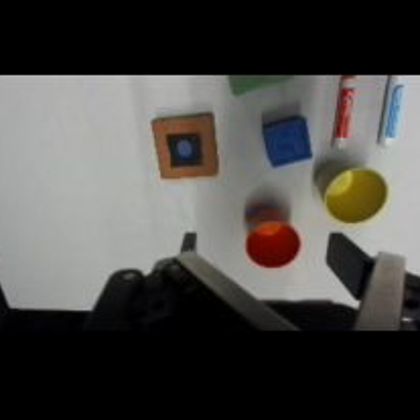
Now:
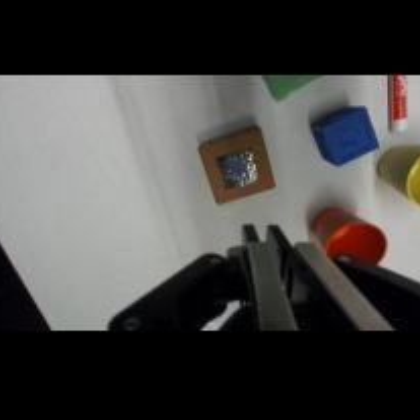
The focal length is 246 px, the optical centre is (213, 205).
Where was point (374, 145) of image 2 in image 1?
[307, 154]
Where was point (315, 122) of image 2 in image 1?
[266, 123]
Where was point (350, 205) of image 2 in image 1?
[285, 206]
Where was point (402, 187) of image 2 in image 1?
[323, 198]
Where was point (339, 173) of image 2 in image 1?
[280, 174]
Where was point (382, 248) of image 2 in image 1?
[295, 250]
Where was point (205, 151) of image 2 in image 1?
[157, 126]
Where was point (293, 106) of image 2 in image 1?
[249, 103]
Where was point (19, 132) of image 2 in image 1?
out of view
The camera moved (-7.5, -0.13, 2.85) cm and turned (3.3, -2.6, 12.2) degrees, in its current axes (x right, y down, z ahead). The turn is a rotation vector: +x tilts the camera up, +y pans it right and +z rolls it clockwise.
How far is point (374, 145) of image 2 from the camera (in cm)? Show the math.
In image 1: (307, 154)
Lens distortion: small
Corrected for the turn = (307, 154) rotated by (-3.3, 2.6, -12.2) degrees = (307, 148)
Shift in x = 307 - 374 = -67 px
Pixels from centre = 307 - 213 = 94 px
Depth = (focal length * move right - pixels from centre * move ahead) / shift = (246 * (-7.5) - 94 * 2.85) / (-67) = (-1845 - 267.9) / (-67) = -2112.9 / (-67) = 31.5 cm
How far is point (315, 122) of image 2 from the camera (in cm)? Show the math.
In image 1: (266, 123)
Lens distortion: small
Corrected for the turn = (266, 123) rotated by (-3.3, 2.6, -12.2) degrees = (260, 127)
Shift in x = 260 - 315 = -55 px
Pixels from centre = 260 - 213 = 47 px
Depth = (focal length * move right - pixels from centre * move ahead) / shift = (246 * (-7.5) - 47 * 2.85) / (-55) = (-1845 - 133.95) / (-55) = -1978.95 / (-55) = 36.0 cm
